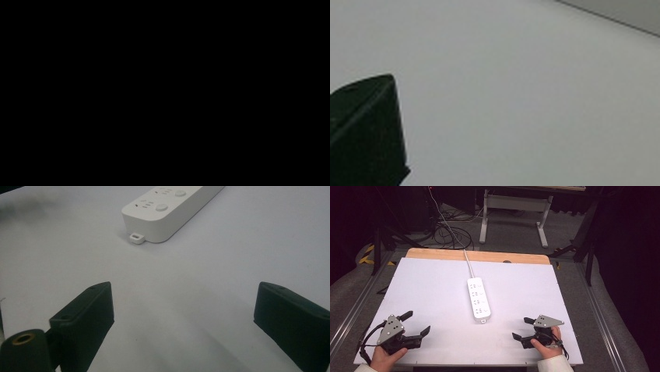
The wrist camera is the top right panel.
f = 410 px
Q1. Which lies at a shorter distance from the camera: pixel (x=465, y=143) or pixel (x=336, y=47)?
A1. pixel (x=465, y=143)

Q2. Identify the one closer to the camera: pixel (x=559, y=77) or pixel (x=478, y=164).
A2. pixel (x=478, y=164)

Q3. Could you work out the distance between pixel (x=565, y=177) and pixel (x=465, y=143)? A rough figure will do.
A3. 60 mm

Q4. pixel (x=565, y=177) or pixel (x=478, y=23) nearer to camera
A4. pixel (x=565, y=177)

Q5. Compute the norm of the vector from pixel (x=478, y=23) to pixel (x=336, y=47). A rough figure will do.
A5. 109 mm

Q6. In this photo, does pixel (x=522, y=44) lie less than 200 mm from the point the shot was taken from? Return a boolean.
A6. false

